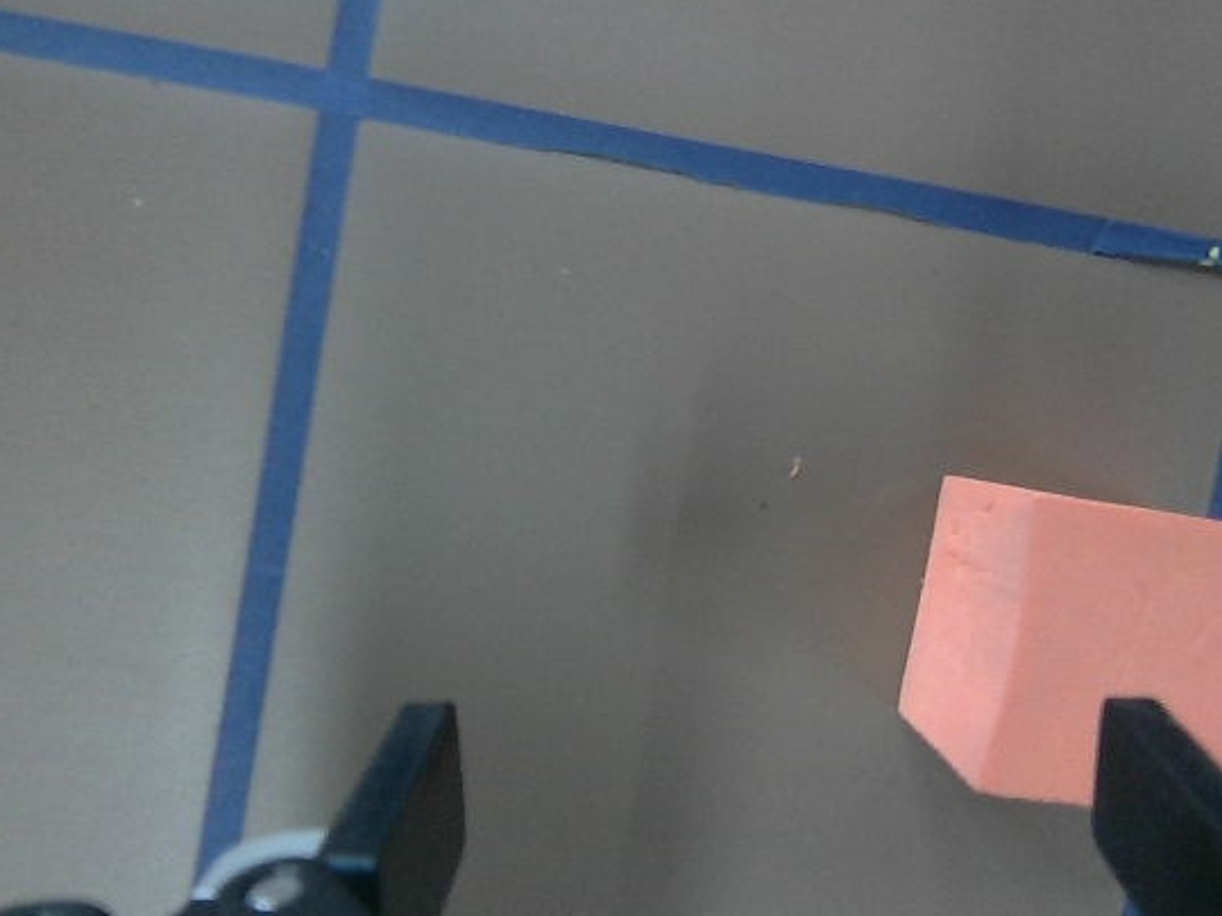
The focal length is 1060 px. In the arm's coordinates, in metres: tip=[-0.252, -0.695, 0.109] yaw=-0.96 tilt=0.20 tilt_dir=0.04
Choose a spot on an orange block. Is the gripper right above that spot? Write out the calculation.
Orange block: at (1066, 604)
Going straight down, the gripper lands at: (704, 612)
Error right in the picture ~ 0.070 m
Error up in the picture ~ 0.009 m
Picture right, in the arm's axes = (cos(yaw), sin(yaw)) = (cos(-0.96), sin(-0.96)) = (0.574, -0.819)
Picture up, in the arm's axes = (-sin(yaw), cos(yaw)) = (0.819, 0.574)
Move = error right * picture right + error up * picture up = 0.070 * (0.574, -0.819) + 0.009 * (0.819, 0.574) = (0.048, -0.052) m
Target = tip + move = (-0.252, -0.695) + (0.048, -0.052) = (-0.204, -0.747) m
Distance to move = sqrt(0.048**2 + (-0.052)**2) = 0.071 m
Lined up (within 0.02 m)? 0.071 >= 0.02, so no
